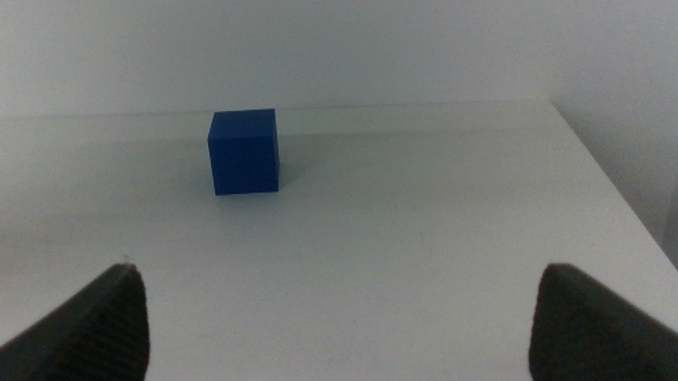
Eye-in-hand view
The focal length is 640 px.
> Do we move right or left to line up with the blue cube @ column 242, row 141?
Left.
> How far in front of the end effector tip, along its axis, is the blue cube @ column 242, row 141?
35.3 centimeters.
